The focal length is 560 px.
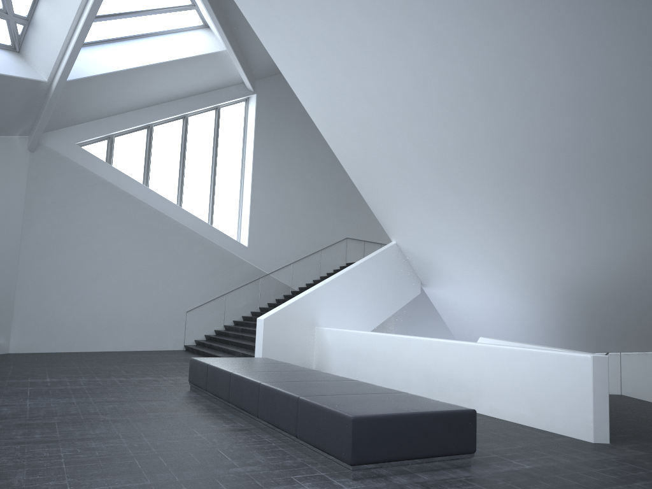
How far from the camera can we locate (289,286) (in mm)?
22066

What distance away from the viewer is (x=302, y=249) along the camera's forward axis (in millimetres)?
22635

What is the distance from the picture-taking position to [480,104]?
9109 mm

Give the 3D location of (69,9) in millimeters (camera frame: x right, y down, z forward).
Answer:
(-5947, -5431, 13070)

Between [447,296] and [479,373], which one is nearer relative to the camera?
[479,373]

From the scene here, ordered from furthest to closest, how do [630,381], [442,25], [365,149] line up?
[365,149], [630,381], [442,25]

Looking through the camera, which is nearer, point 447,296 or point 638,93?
point 638,93

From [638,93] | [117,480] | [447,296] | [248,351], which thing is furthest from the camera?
[447,296]

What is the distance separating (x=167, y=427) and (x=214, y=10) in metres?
12.5

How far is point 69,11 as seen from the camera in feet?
42.9

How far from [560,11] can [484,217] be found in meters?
5.81

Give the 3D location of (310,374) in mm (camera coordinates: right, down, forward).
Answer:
(-228, 1904, 8257)

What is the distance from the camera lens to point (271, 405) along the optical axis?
675cm

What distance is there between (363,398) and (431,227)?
29.4 ft

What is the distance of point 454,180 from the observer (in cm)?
1172

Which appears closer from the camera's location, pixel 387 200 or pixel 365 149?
pixel 365 149

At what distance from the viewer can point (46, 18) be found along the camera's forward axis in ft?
44.1

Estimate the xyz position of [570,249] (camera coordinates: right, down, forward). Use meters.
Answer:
(4.54, 0.09, 10.46)

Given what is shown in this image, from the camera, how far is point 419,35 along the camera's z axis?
8.90 meters

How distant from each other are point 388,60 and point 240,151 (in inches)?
483

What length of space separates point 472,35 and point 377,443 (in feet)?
19.0

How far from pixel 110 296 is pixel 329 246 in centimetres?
946

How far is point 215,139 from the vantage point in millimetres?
20699
